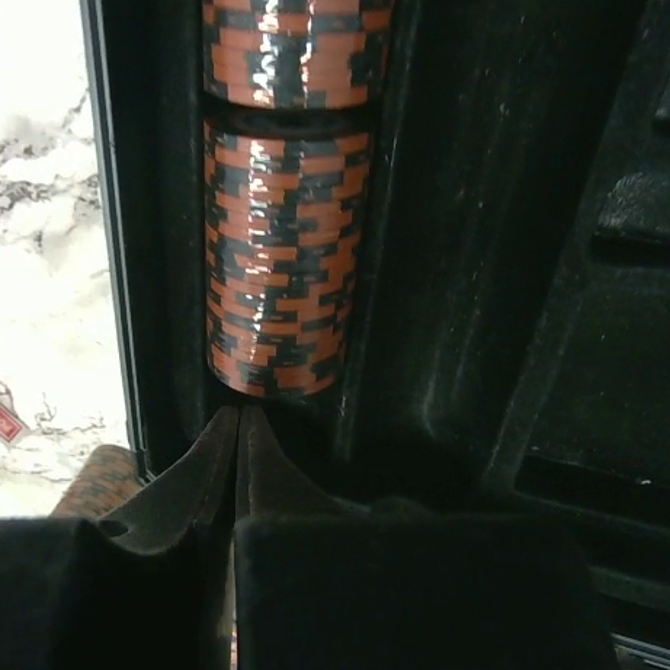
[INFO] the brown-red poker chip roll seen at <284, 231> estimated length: 6.8 centimeters
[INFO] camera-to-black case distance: 14.6 centimeters
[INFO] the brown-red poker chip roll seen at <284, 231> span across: 3.7 centimeters
